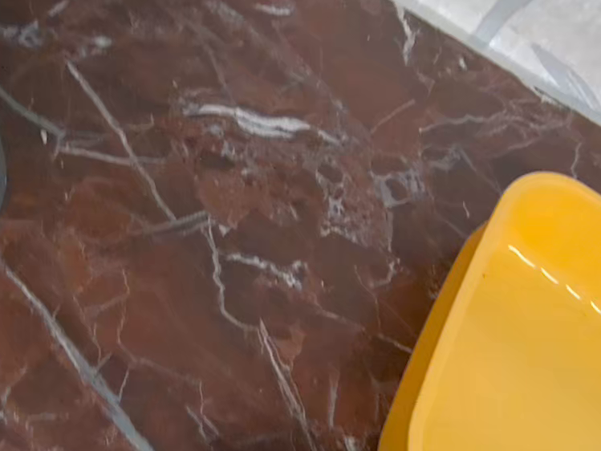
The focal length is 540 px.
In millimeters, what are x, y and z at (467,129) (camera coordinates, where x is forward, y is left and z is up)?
(489, -135, 74)

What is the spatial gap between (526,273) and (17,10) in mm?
426

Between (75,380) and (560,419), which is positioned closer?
(75,380)

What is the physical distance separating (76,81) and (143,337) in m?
0.184

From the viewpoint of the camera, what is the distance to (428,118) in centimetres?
48.0

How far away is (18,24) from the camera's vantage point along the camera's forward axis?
0.379 m

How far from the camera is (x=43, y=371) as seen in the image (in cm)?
29.4

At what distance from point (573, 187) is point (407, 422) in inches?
7.89

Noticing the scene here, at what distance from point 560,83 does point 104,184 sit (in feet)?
1.471

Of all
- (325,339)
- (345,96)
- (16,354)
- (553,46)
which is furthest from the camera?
(553,46)

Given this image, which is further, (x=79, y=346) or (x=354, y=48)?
(x=354, y=48)

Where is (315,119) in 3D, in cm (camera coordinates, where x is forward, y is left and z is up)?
(43.8, -0.8, 7.7)

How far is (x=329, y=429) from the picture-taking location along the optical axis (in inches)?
13.48

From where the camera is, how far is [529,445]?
0.383 m

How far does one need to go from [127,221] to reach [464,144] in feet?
0.943

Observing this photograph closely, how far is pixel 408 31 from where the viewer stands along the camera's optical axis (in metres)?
0.514

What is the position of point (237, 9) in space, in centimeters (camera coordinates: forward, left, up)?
(45.7, 5.6, 16.8)

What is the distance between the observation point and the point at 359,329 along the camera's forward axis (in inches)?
14.88

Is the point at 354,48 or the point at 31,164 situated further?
the point at 354,48

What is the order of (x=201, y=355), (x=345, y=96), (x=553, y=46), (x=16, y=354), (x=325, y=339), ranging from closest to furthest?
(x=16, y=354) → (x=201, y=355) → (x=325, y=339) → (x=345, y=96) → (x=553, y=46)

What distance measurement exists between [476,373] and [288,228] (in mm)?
159

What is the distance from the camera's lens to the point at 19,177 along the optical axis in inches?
13.15

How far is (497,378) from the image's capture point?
0.395m
